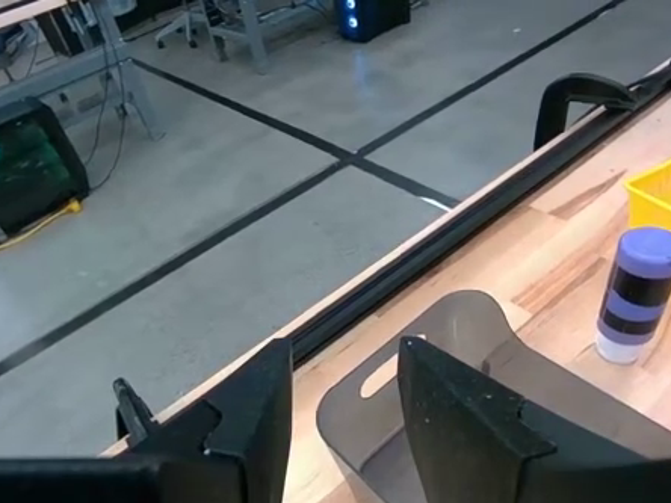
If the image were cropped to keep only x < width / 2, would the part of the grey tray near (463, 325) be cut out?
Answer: yes
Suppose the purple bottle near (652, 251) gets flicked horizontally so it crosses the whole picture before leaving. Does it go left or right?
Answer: left
